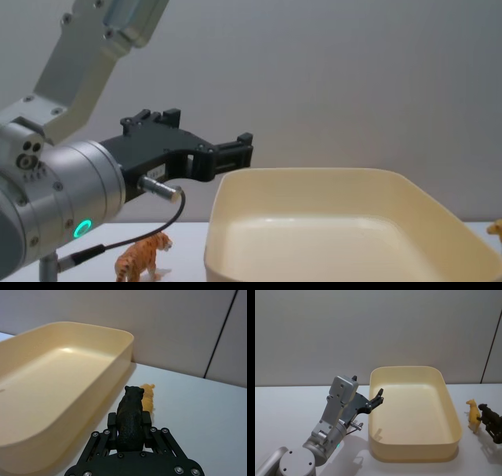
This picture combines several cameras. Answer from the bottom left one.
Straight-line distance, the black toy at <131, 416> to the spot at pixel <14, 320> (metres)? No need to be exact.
0.59
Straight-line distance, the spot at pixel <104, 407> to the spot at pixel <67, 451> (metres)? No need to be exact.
0.10
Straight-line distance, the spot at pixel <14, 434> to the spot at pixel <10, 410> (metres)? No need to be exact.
0.06
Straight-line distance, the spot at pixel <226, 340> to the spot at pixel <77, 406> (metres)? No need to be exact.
0.34
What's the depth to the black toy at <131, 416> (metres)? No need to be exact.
0.15
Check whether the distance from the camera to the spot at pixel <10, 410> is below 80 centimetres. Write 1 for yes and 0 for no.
1
